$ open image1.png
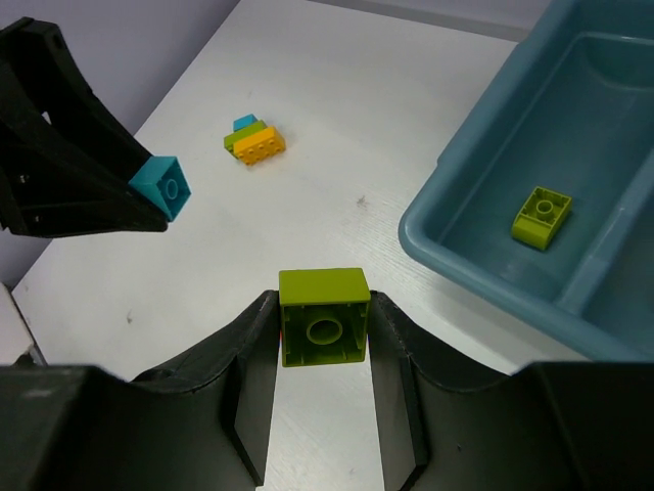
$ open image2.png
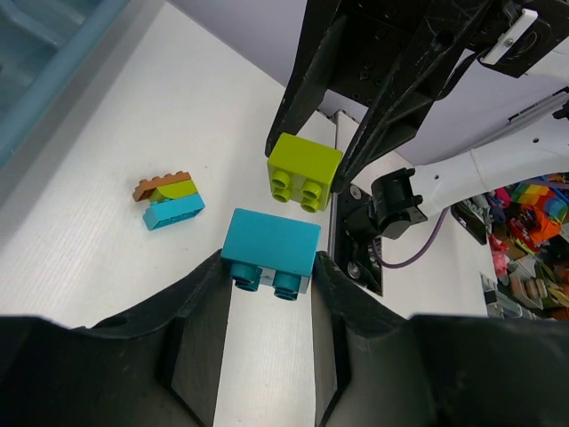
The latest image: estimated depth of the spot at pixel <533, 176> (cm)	43.0
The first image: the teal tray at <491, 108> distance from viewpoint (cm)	33.9
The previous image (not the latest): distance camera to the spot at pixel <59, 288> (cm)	64.5
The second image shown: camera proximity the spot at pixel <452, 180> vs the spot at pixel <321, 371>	spot at pixel <321, 371>
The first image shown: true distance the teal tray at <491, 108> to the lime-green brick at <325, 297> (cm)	27.9
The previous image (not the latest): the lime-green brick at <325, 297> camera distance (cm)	13.8
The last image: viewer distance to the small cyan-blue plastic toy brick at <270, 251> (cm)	11.8
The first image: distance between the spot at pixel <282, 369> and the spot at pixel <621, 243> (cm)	32.4
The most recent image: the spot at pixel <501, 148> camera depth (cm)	43.7
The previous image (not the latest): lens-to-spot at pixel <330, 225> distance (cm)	47.3
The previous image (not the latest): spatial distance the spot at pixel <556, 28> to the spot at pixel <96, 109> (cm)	37.7
